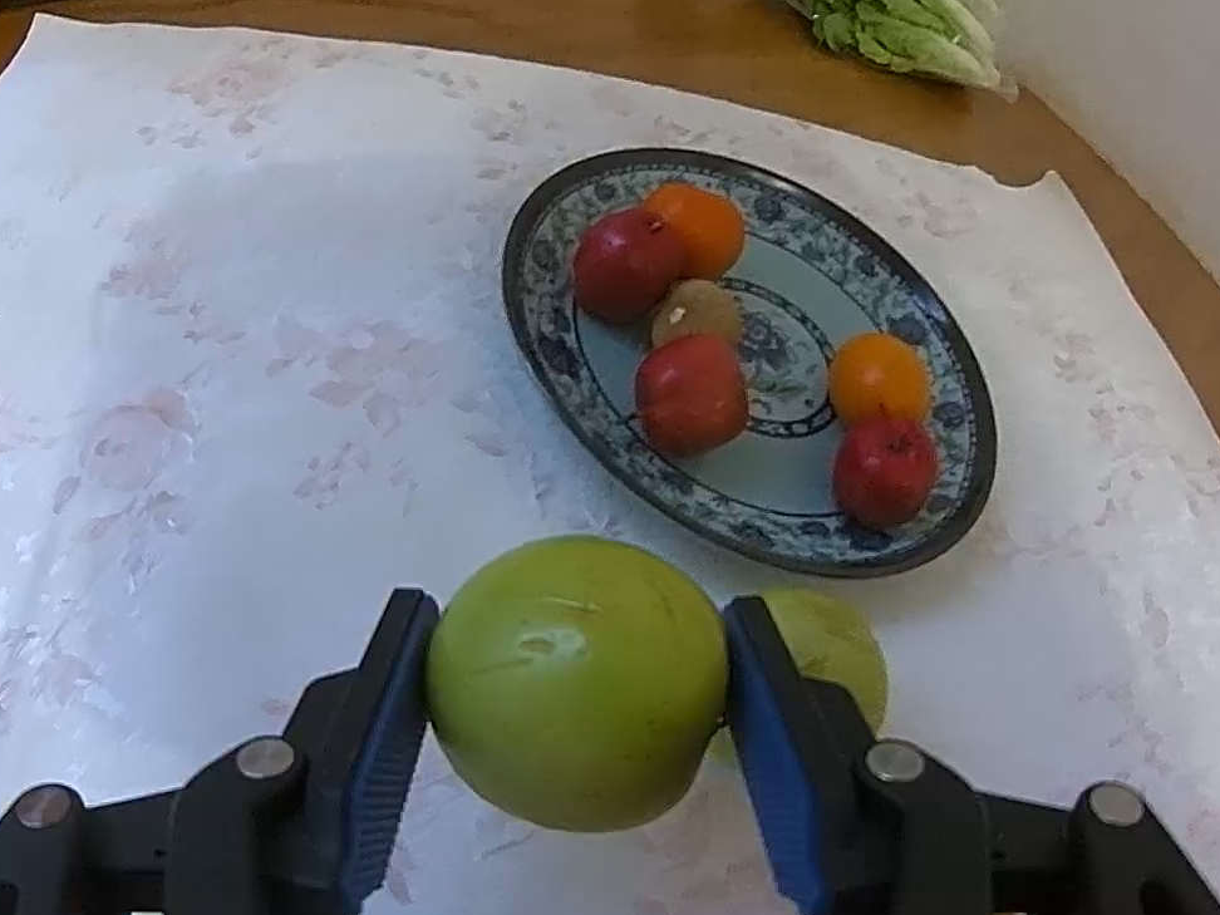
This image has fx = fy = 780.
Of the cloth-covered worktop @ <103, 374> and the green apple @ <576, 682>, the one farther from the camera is the cloth-covered worktop.
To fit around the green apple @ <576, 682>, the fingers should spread 40 millimeters.
